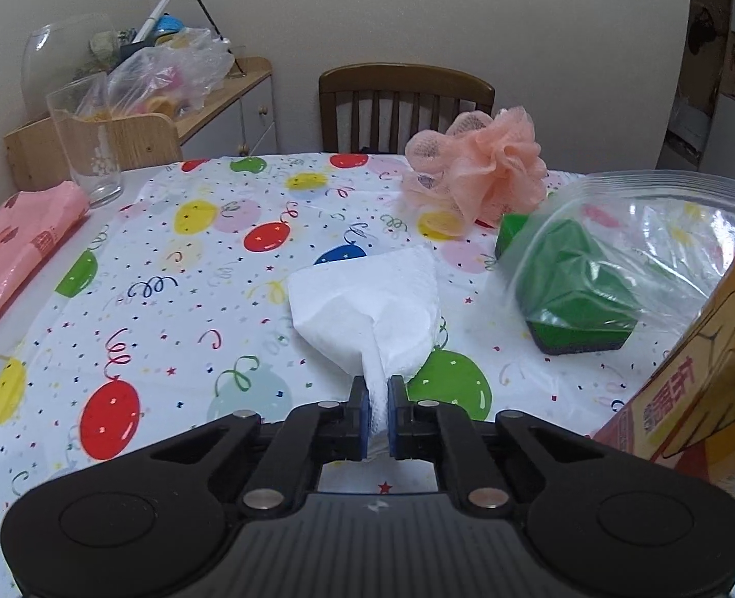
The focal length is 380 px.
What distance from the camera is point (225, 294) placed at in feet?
0.790

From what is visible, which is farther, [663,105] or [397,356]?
[663,105]

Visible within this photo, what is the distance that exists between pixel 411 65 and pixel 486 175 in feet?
2.498

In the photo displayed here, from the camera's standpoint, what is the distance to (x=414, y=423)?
4.10 inches

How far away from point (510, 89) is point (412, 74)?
0.291 metres

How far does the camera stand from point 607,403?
17.8cm

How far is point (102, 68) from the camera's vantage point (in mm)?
482

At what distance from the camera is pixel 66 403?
6.64 inches

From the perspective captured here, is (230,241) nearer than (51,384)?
No

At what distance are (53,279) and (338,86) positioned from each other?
83.3 cm

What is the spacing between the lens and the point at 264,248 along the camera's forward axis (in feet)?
0.915

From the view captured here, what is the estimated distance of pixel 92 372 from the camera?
18.7 centimetres

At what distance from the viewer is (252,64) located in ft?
2.710

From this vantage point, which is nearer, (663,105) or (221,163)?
(221,163)

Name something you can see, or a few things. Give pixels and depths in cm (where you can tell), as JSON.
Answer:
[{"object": "white paper towel", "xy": [374, 305], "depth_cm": 18.7}, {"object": "green sponge", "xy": [570, 285]}, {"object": "peach bath pouf", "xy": [477, 167], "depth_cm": 26.2}, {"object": "pink bag", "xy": [16, 255]}]

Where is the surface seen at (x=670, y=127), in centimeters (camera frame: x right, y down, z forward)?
(225.5, -127.4, 198.7)

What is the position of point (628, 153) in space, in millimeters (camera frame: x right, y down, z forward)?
(868, -484, 998)

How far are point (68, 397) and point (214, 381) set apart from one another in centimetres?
10.0
